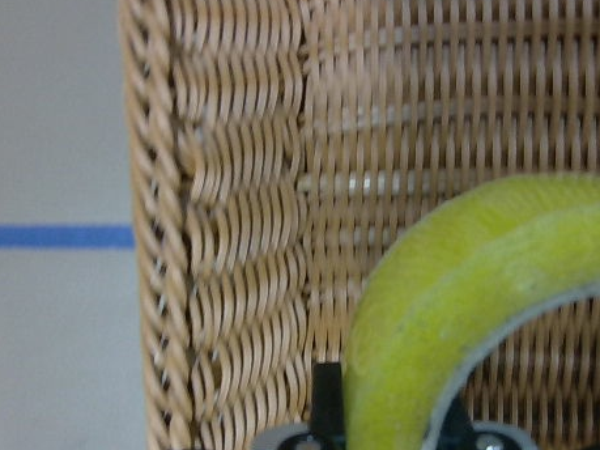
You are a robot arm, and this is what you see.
I wonder if point (496,361) is further away from the camera than point (350,380). Write 1 for yes and 0 for no.
Answer: 1
Determine the distance from point (511,8) to point (350,380). [centimeters]
Answer: 15.0
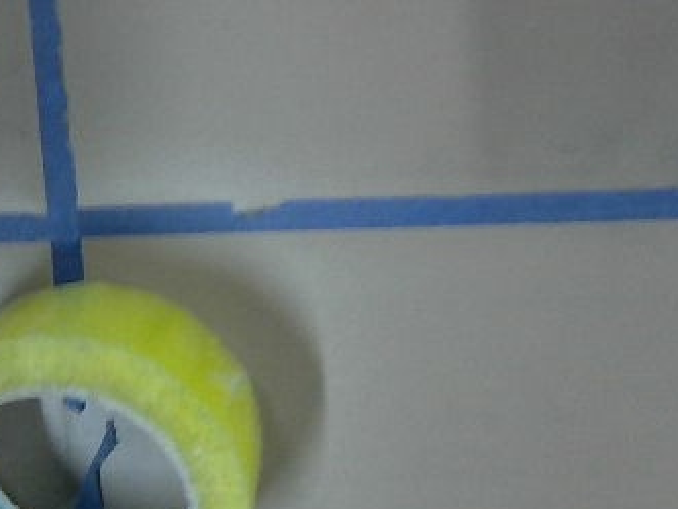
Determine the distance from point (652,150) to point (419,252). [centimeters]
Answer: 7.9
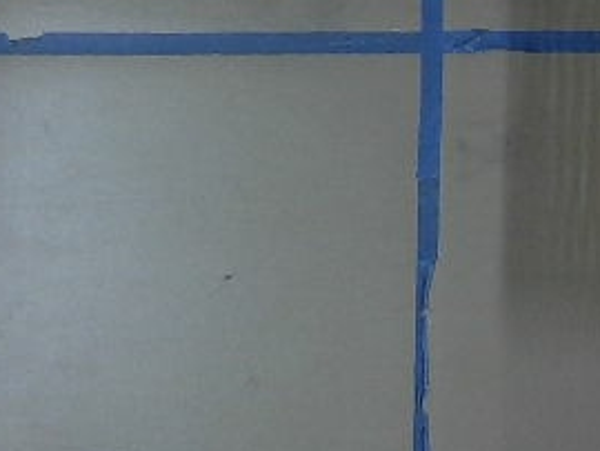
Determine the distance from point (454,387) to point (556,447). [centimeters]
Answer: 5.8
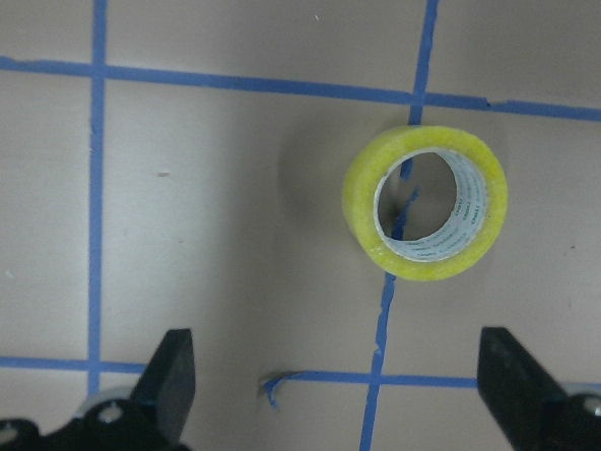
Determine the distance from point (206,147) to point (346,227). [centimeters]
Answer: 12.9
